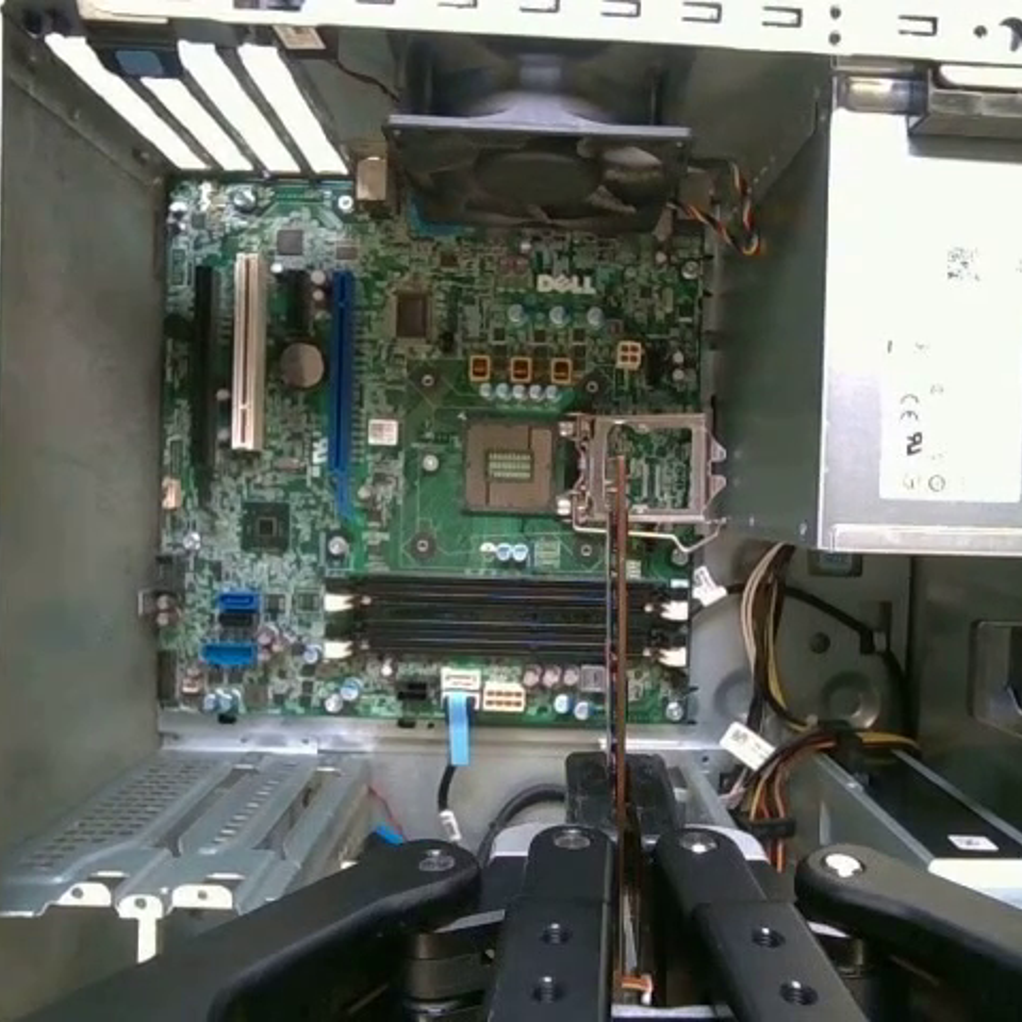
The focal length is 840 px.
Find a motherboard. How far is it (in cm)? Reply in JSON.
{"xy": [401, 399], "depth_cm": 38.4}
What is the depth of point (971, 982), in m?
0.090
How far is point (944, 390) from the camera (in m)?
0.248
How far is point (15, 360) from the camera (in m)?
0.280
